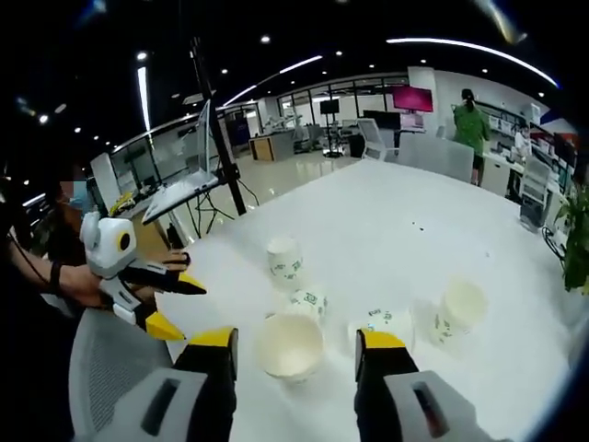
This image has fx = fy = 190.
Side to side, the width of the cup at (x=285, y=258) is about 0.06 m.
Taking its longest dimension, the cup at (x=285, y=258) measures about 0.10 m.
